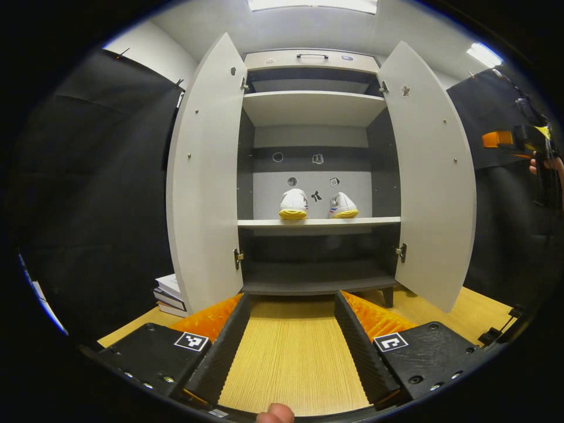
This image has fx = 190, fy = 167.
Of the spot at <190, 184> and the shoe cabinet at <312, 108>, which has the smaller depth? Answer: spot at <190, 184>
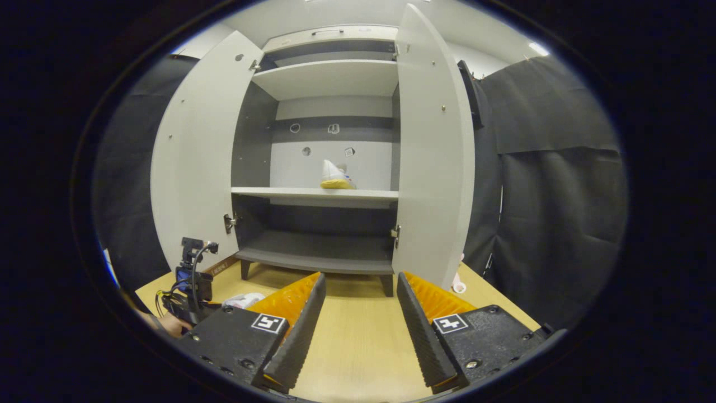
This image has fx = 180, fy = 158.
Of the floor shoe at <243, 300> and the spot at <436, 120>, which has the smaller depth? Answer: spot at <436, 120>
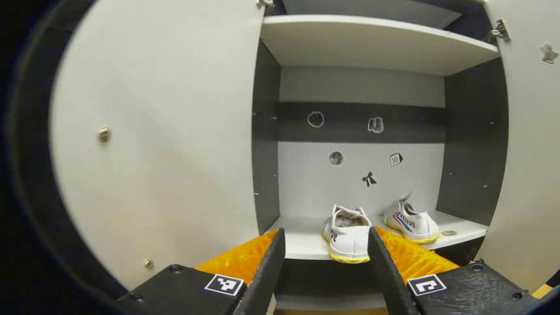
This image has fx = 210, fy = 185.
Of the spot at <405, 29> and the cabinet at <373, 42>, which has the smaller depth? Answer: spot at <405, 29>
